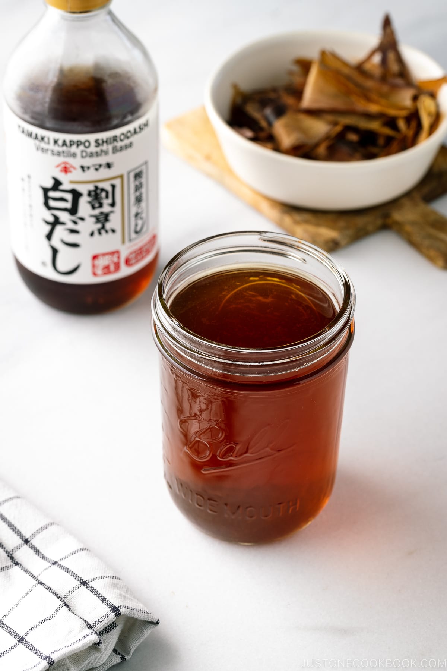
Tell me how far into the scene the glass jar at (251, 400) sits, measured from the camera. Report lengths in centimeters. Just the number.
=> 52.9
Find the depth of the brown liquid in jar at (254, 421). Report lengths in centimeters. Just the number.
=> 53.6
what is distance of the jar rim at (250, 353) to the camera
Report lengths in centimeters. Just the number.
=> 51.0
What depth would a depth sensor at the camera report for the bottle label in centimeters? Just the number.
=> 66.2
